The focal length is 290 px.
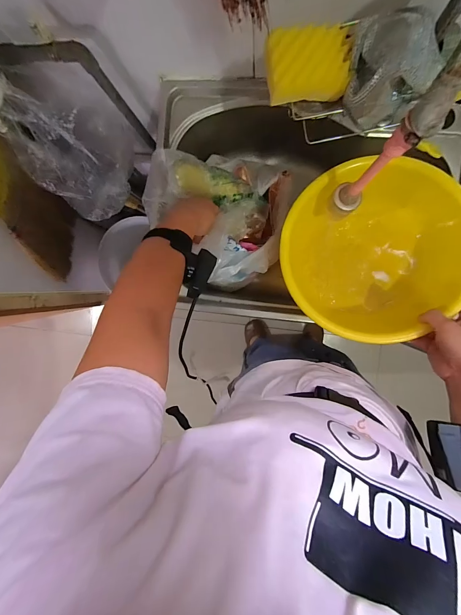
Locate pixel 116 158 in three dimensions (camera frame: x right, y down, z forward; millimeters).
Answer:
(-272, -354, 684)

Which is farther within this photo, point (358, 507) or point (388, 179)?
point (388, 179)

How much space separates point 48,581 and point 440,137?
751 millimetres

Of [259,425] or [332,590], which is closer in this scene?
[332,590]

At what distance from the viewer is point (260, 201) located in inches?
21.50

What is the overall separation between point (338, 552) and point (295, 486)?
0.043 meters

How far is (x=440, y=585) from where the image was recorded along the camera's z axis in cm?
17.6

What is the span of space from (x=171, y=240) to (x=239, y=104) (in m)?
0.340

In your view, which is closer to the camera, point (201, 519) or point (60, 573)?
point (60, 573)

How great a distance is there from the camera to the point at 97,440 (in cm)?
19.0

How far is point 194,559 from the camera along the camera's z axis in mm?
162

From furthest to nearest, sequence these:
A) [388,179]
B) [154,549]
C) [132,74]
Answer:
[132,74] > [388,179] > [154,549]

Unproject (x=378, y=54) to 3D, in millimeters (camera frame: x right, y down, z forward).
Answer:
(163, -278, 317)

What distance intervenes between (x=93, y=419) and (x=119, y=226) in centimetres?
94.2

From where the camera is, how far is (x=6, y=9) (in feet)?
1.384

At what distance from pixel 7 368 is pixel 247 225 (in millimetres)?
1705

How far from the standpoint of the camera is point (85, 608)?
13.4cm

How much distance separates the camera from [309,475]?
0.709ft

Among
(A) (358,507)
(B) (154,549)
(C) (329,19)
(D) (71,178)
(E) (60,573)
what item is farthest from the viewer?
(D) (71,178)

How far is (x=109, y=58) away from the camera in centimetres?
51.0

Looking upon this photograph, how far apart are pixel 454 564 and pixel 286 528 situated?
110 mm

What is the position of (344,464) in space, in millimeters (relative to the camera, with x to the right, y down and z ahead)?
(91, 125, 231)

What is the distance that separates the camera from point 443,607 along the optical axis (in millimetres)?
169
